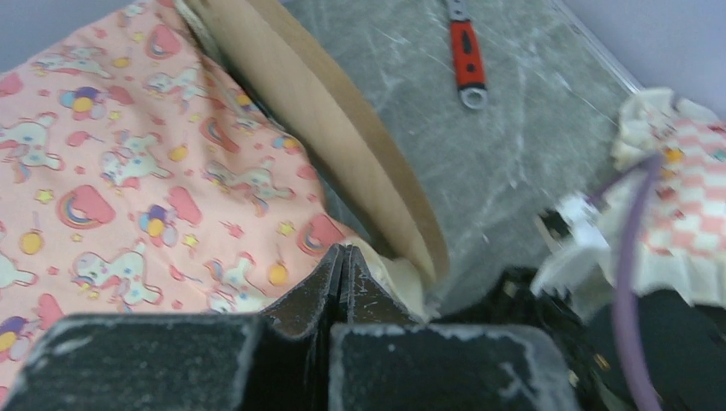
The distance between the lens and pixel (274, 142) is 30 cm.
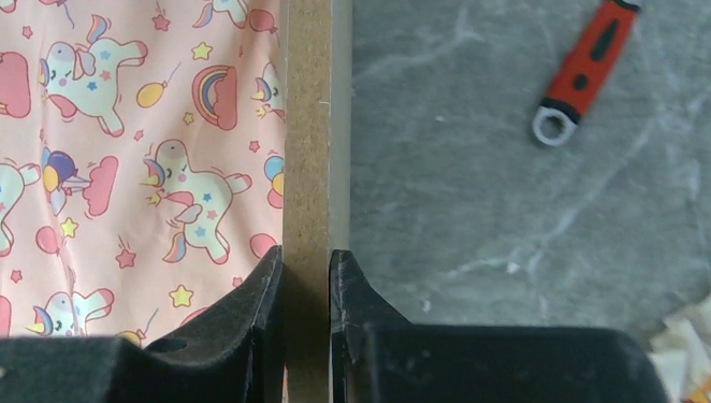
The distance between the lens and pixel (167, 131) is 24 cm.
